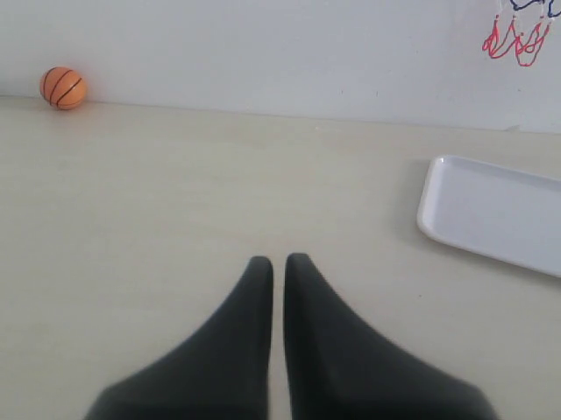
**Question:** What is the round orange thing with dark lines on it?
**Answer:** It is a small basketball.

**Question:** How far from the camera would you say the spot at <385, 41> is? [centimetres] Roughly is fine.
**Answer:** Approximately 62 cm.

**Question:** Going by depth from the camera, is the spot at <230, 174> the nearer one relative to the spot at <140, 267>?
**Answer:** No.

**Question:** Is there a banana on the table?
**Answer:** No, there is no banana on the table.

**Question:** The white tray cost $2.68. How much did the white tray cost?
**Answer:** $2.68

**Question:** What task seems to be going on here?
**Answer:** Possibly a toy basketball shot

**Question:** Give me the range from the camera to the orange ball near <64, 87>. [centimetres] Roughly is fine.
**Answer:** Approximately 64 cm.

